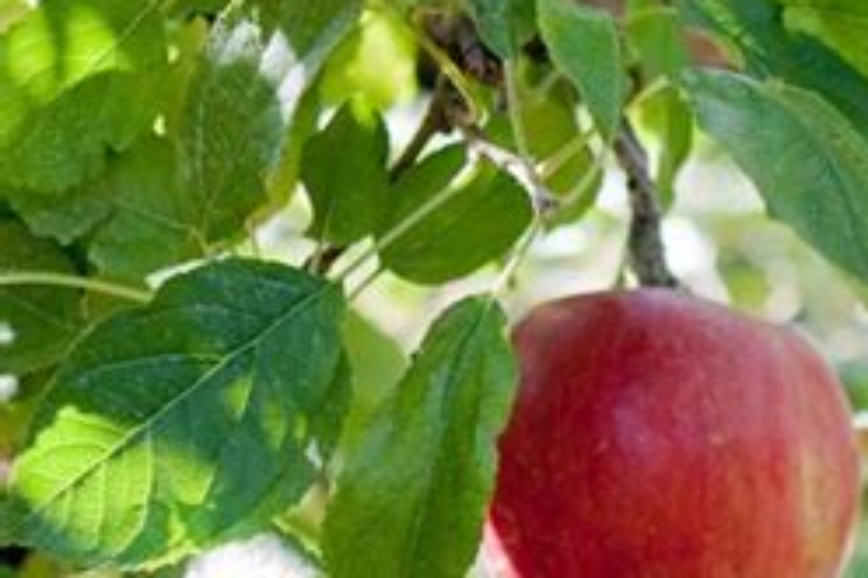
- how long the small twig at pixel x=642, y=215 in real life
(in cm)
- around 3.7 cm
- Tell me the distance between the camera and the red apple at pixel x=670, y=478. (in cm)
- Its depth is about 92.0 cm.
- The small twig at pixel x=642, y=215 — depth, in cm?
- 93.8 cm.
